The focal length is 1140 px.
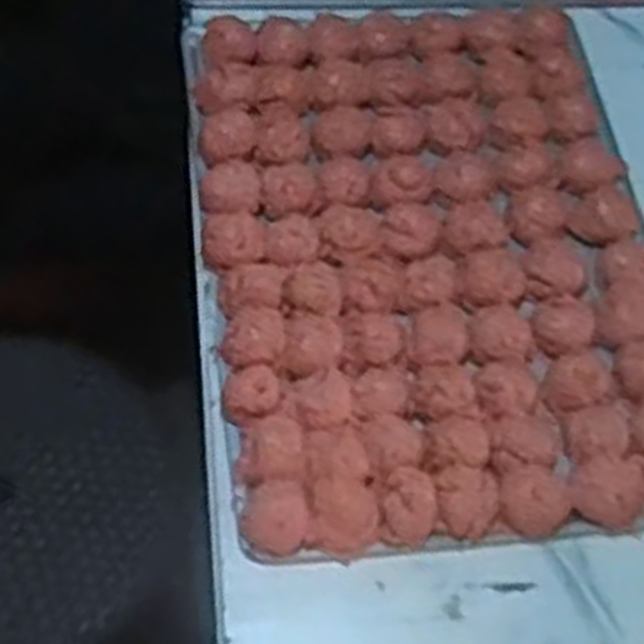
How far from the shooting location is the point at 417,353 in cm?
77.8

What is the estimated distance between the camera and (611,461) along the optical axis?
0.736 m

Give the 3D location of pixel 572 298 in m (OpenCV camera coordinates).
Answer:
(0.176, -0.017, 0.817)

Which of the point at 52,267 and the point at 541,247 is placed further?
the point at 52,267

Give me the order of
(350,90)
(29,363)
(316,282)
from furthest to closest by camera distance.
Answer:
(29,363) > (350,90) > (316,282)

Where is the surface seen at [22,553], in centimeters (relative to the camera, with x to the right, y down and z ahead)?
(-24.9, 19.3, 93.4)

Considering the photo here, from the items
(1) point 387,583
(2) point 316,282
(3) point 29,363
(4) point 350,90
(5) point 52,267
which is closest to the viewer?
(1) point 387,583

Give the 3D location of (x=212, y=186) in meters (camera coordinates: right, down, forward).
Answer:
(-0.080, -0.099, 0.826)

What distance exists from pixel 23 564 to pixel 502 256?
461 millimetres

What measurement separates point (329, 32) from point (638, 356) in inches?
14.35

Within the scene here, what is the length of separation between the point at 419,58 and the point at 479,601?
0.445 metres

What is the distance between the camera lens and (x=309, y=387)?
74.9 cm

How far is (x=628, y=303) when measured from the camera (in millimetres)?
812

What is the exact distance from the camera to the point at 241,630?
0.687 m

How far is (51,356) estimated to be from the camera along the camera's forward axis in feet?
3.338

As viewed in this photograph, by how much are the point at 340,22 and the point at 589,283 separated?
0.306m

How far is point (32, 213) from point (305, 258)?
68.3 cm

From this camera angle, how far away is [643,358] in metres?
0.786

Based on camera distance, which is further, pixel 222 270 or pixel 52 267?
pixel 52 267

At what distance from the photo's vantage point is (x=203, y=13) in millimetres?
918

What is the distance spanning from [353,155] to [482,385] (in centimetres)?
21.8

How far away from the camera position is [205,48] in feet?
2.948

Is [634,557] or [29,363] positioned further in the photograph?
[29,363]
